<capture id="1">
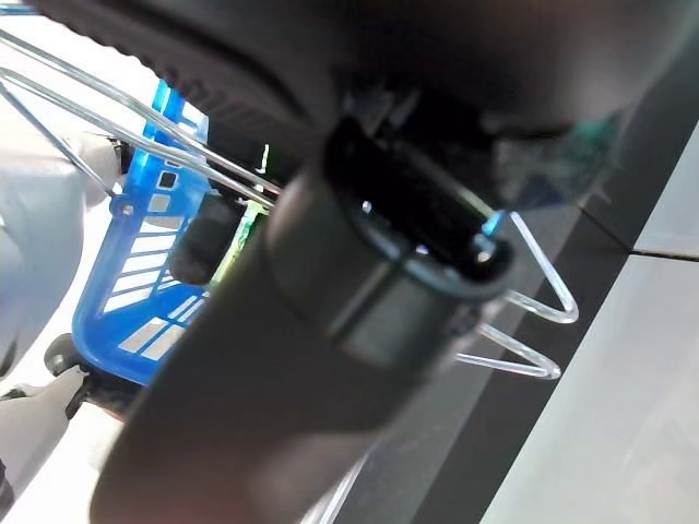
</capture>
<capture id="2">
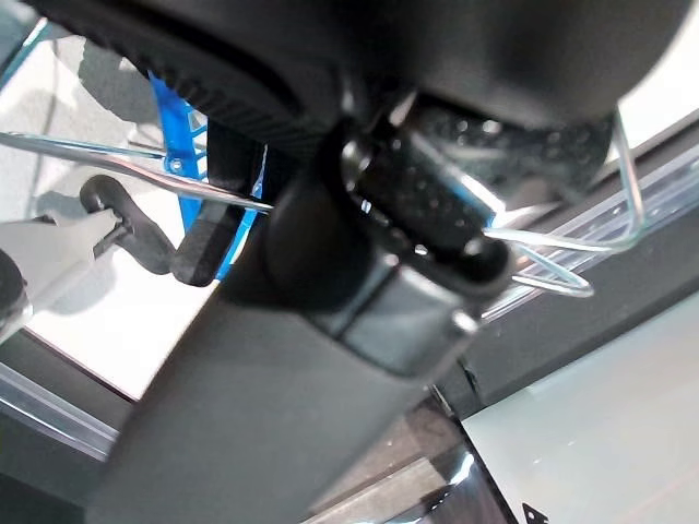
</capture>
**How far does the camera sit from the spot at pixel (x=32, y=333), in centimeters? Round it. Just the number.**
54

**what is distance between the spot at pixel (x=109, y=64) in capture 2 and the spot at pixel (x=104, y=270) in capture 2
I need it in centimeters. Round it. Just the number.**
30

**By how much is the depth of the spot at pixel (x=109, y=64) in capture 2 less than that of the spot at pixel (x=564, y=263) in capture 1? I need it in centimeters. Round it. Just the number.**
12

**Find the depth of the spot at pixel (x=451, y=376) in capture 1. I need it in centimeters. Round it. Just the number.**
49

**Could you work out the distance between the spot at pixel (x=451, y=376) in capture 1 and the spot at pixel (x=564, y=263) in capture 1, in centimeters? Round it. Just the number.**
25

